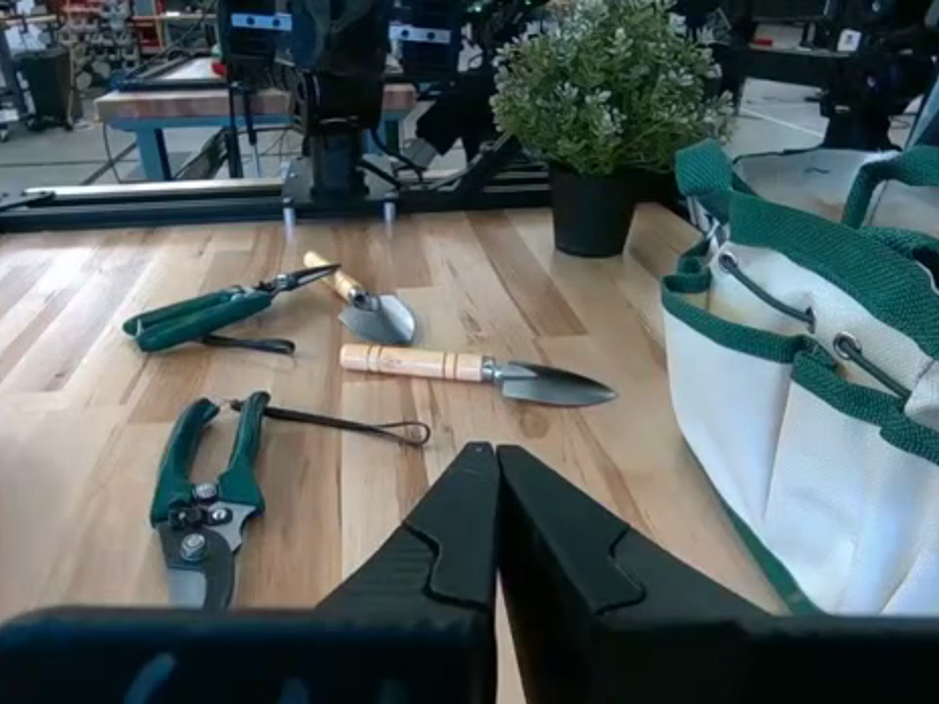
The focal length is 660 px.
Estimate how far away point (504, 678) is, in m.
0.24
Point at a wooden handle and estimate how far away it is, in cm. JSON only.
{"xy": [415, 363], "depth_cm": 42.4}
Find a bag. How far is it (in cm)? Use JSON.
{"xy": [869, 342], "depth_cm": 20.4}
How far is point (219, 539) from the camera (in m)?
0.30
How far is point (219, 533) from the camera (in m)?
0.30
